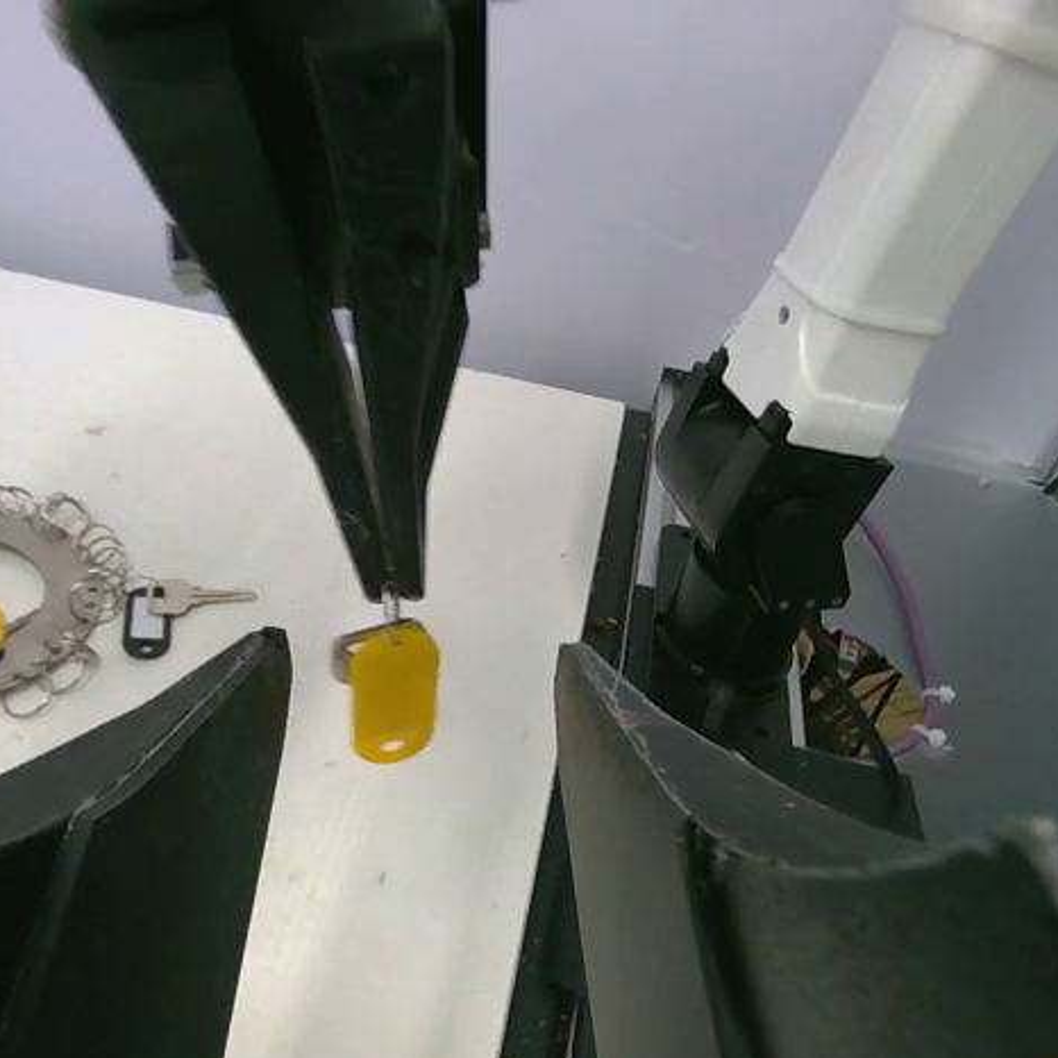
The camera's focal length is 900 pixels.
> width of the yellow-tagged key seen at (x=398, y=659)?
0.8 in
> For this image, determine the depth of the yellow-tagged key seen at (x=398, y=659).
a) 8.2 in b) 15.5 in c) 4.4 in d) 2.3 in
a) 8.2 in
> How far does the yellow-tagged key seen at (x=398, y=659) extend at its longest?
a) 1.3 in b) 5.6 in c) 3.4 in d) 2.1 in
a) 1.3 in
